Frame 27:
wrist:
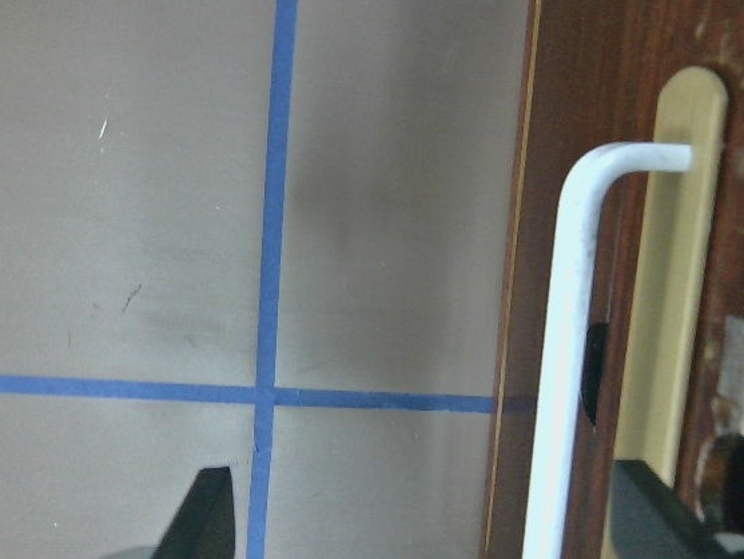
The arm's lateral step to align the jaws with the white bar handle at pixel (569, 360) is 4.6 centimeters right.
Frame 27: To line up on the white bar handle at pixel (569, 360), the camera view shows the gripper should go up.
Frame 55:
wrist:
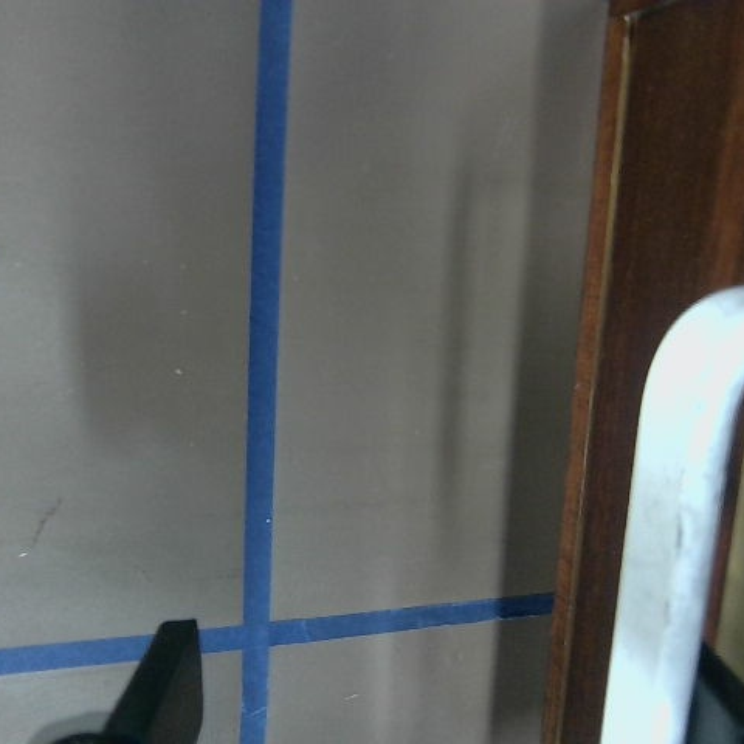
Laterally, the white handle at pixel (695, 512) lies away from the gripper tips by 4.7 centimeters right.
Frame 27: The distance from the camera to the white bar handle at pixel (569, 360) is 18.1 centimeters.
